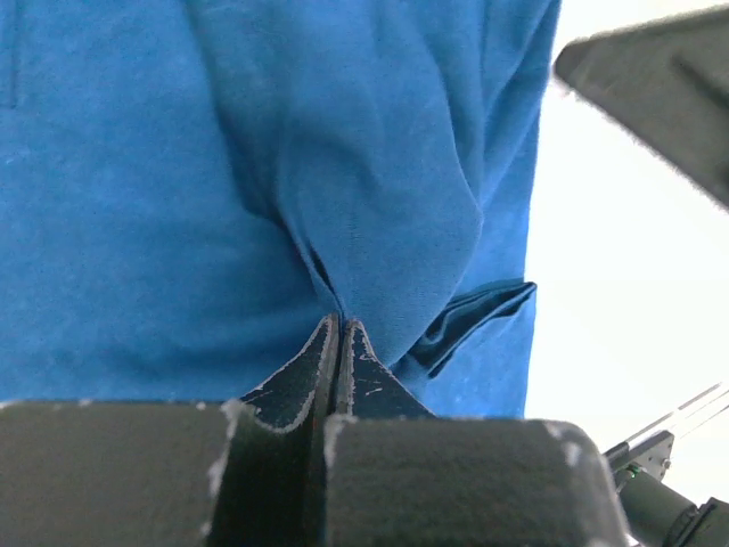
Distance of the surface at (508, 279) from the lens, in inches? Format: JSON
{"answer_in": 11.0}

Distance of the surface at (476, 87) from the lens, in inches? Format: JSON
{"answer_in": 8.6}

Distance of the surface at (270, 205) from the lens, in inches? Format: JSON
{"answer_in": 7.4}

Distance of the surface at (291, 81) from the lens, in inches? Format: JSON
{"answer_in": 7.0}

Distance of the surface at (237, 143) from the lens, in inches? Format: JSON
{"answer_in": 7.0}

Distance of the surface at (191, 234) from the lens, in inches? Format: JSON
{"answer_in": 7.0}

